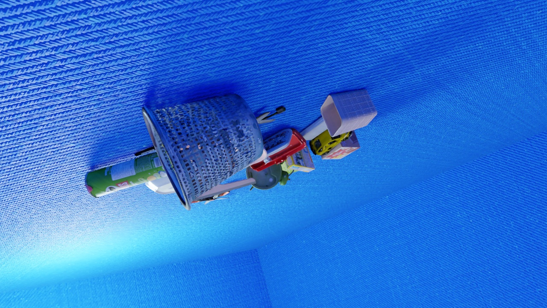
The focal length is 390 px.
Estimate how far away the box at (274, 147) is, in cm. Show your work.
Opposite edges: (250, 166), (300, 133)
Physical size across the view ≈ 17.6 cm
Size in pixels = √((300 − 250)² + (166 − 133)²) = 60 px
Distance from the camera = focal length × physical size / size in pixels = 390 × 17.6 / 60 = 114.4 cm
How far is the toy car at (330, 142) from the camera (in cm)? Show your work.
Opposite edges: (317, 154), (351, 131)
Physical size across the view ≈ 12.5 cm
Size in pixels = √((351 − 317)² + (154 − 131)²) = 41 px
Distance from the camera = focal length × physical size / size in pixels = 390 × 12.5 / 41 = 118.9 cm
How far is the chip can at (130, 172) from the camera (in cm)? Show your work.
Opposite edges: (85, 186), (161, 163)
Physical size across the view ≈ 20.2 cm
Size in pixels = √((161 − 85)² + (186 − 163)²) = 79 px
Distance from the camera = focal length × physical size / size in pixels = 390 × 20.2 / 79 = 99.7 cm
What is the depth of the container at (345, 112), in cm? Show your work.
Opposite edges: (323, 118), (372, 102)
Physical size across the view ≈ 13.6 cm
Size in pixels = √((372 − 323)² + (118 − 102)²) = 52 px
Distance from the camera = focal length × physical size / size in pixels = 390 × 13.6 / 52 = 102.0 cm
